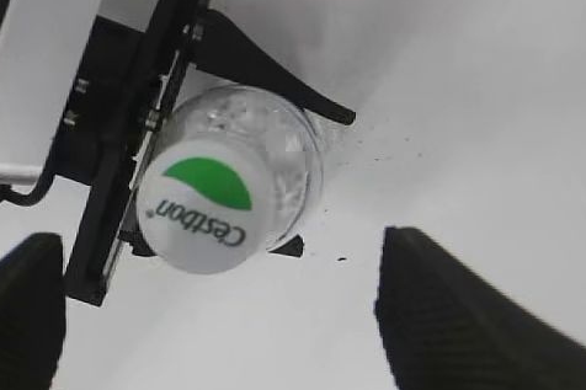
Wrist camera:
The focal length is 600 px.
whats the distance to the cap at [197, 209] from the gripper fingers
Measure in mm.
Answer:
20 mm
